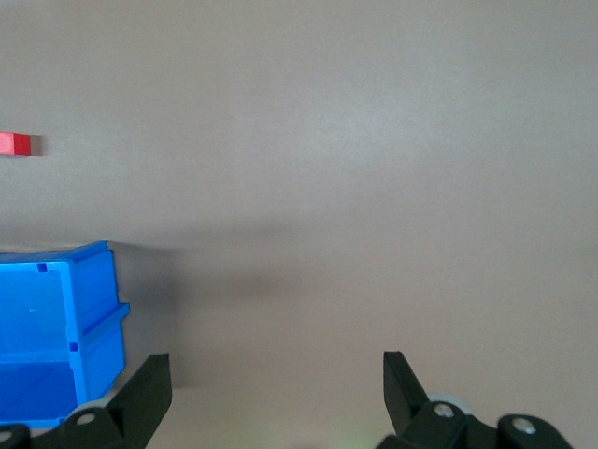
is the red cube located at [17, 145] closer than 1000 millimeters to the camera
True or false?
true
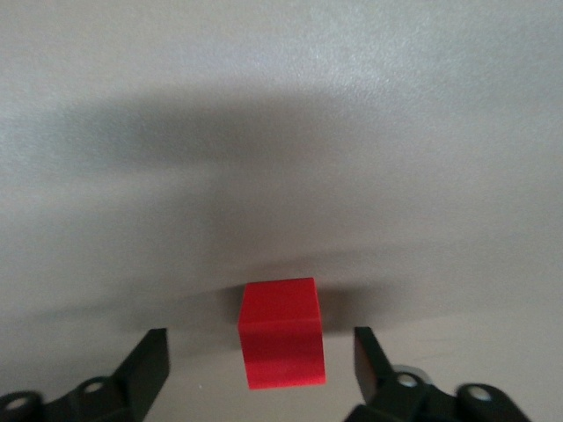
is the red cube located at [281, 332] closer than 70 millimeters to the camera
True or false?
false
